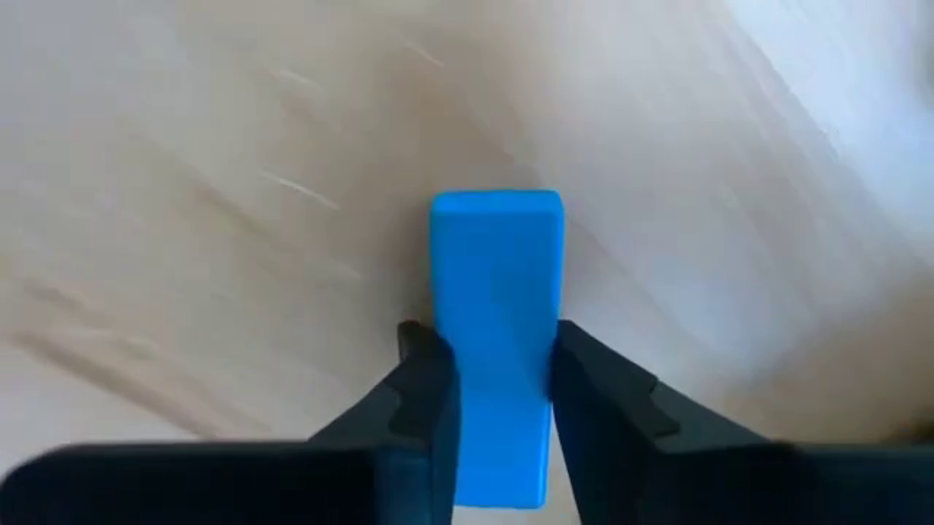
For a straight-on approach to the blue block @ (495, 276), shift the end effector one centimetre to the left and two centimetres up.
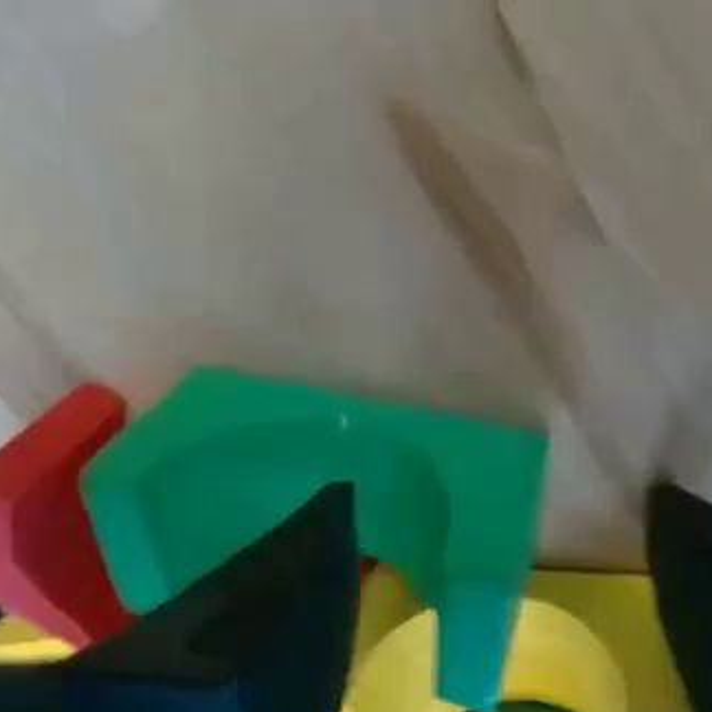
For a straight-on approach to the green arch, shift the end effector four centimetres to the left and one centimetre up.
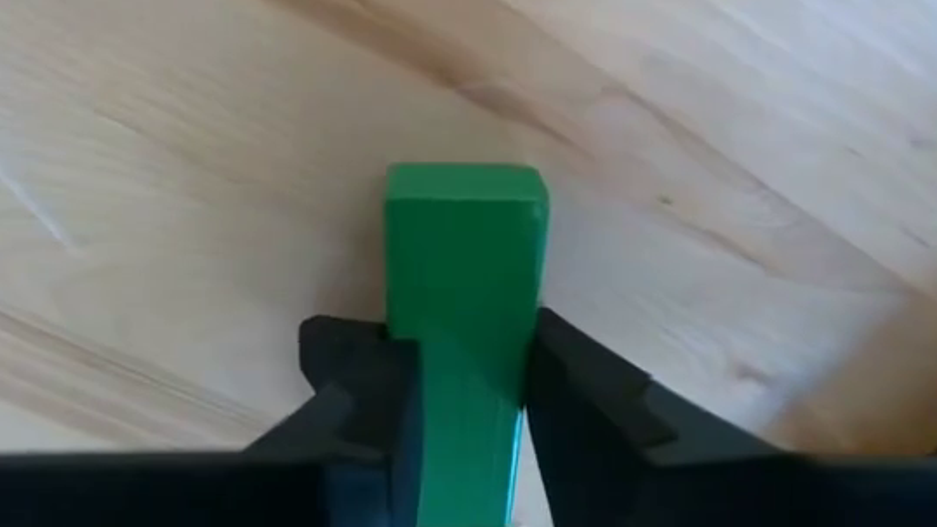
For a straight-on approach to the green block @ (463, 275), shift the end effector one centimetre to the left and two centimetres up.
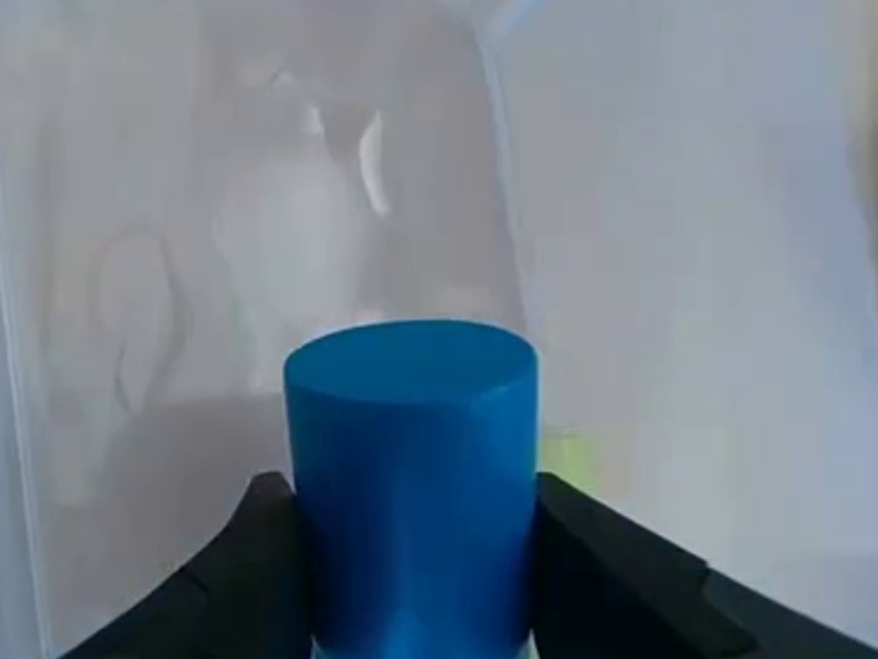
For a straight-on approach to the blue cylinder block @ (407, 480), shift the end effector zero centimetres to the left and two centimetres up.
